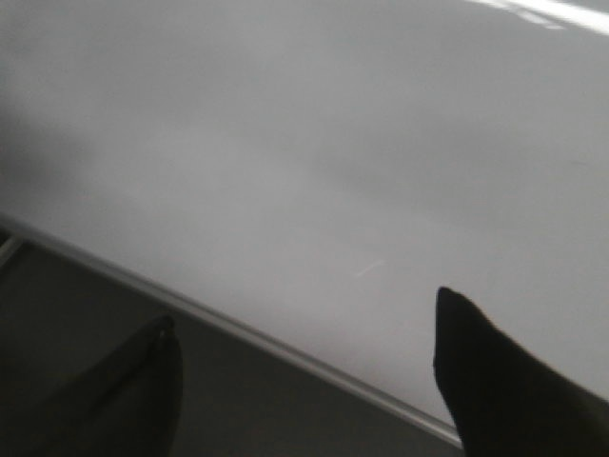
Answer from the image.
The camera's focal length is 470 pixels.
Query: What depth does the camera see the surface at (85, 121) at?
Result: Its depth is about 429 mm.
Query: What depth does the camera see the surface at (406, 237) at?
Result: Its depth is about 357 mm.
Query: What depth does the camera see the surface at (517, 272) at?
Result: Its depth is about 335 mm.
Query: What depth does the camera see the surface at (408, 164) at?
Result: Its depth is about 335 mm.
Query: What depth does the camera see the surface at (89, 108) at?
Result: Its depth is about 421 mm.
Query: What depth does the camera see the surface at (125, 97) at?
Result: Its depth is about 403 mm.
